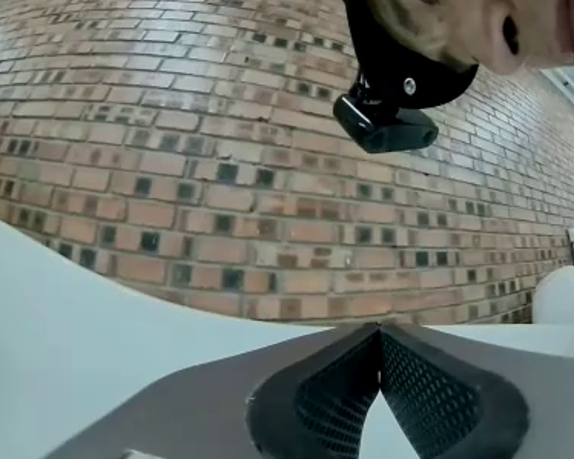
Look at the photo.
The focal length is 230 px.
[request] What's the camera depth reading for the brick wall at x=181, y=143? Roughly is fine.
[reply] 58 cm
[request] What's the camera depth reading for point x=413, y=258? Roughly is fine.
[reply] 57 cm
[request] What's the camera depth reading for point x=247, y=168? Roughly is fine.
[reply] 58 cm
[request] What's the camera depth reading for point x=428, y=157? Roughly is fine.
[reply] 63 cm
[request] What's the camera depth reading for point x=214, y=272? Roughly is fine.
[reply] 54 cm
[request] What's the camera depth reading for point x=444, y=303? Roughly is fine.
[reply] 56 cm
[request] Along the viewing direction, how far away is point x=306, y=269? Roughly is fine.
[reply] 55 cm
